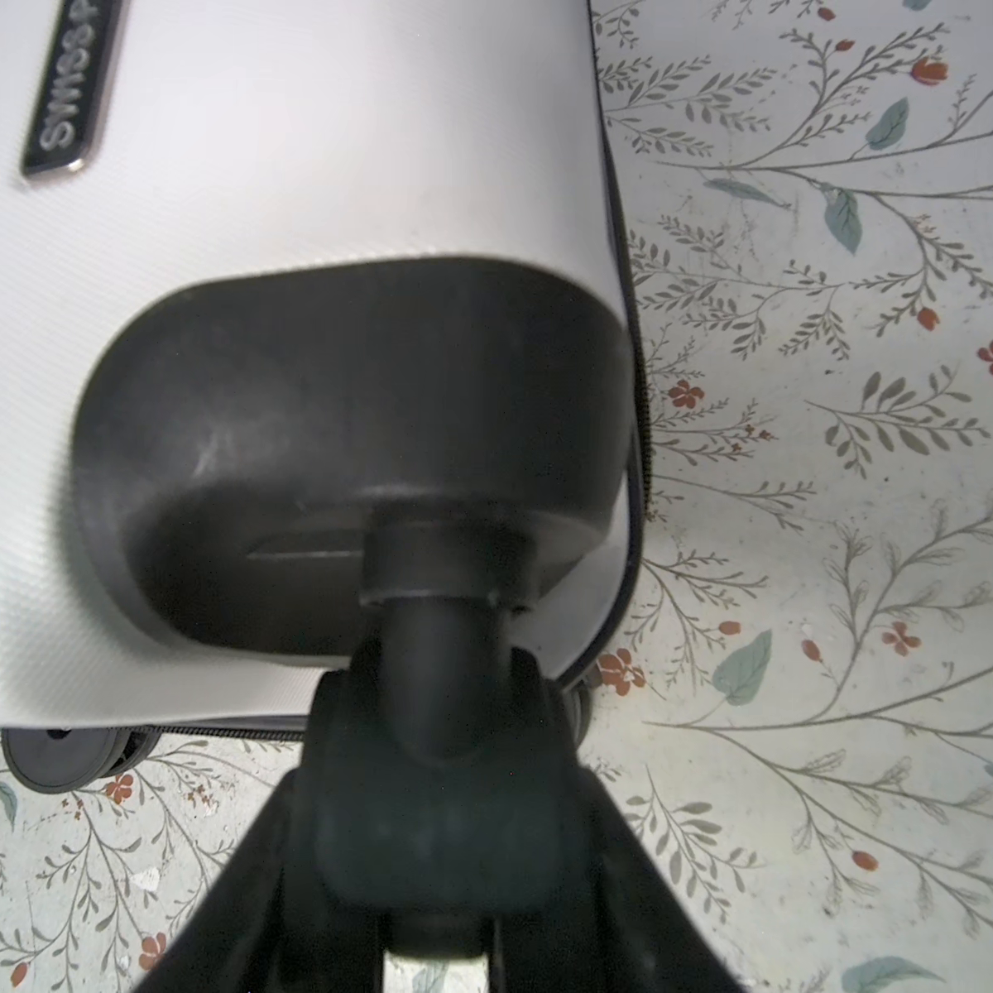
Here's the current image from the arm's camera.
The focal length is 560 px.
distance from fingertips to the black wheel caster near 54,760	9.7 in.
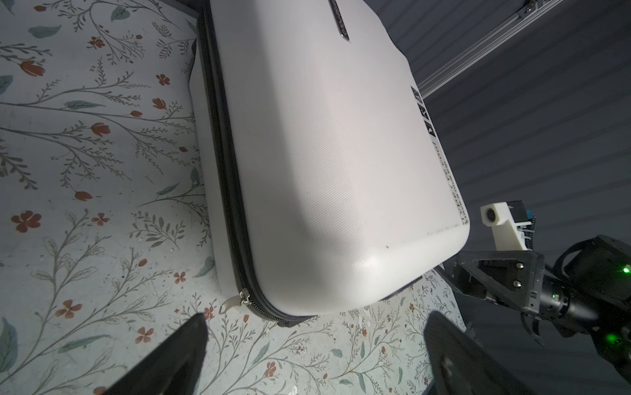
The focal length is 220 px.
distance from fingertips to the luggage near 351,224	2.0 in.
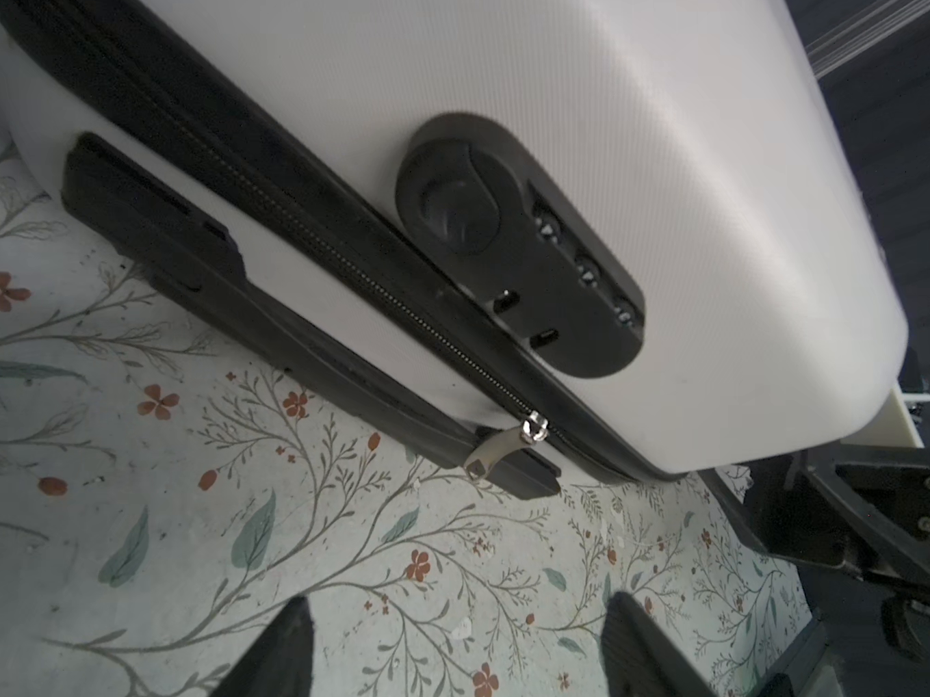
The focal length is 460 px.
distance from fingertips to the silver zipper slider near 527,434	3.6 in.
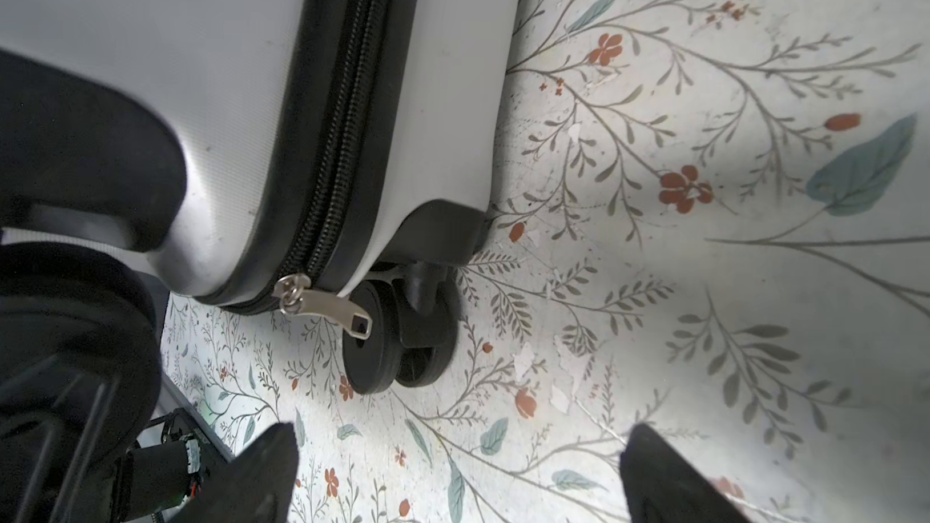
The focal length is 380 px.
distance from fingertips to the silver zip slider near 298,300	2.8 in.
